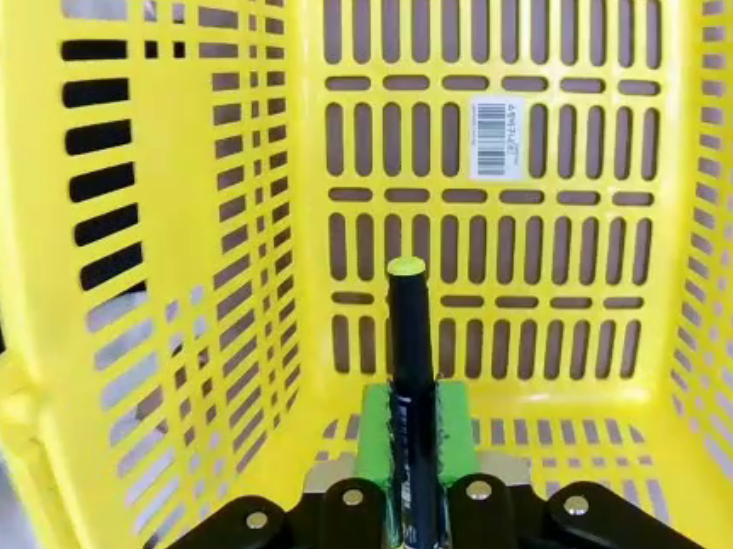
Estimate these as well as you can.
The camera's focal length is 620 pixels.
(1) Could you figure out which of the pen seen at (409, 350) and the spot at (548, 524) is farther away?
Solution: the pen seen at (409, 350)
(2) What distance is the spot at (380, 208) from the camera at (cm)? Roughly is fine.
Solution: 30 cm
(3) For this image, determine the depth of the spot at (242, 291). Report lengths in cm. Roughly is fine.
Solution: 24 cm
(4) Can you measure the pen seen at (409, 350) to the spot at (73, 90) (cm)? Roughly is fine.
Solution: 11 cm
